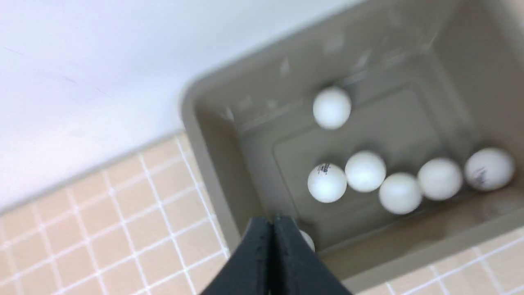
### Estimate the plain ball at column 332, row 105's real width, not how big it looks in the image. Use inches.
around 1.6 in

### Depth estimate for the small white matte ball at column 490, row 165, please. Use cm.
around 36.3 cm

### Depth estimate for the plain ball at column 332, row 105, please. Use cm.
around 39.2 cm

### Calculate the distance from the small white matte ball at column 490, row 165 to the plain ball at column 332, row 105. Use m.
around 0.164 m

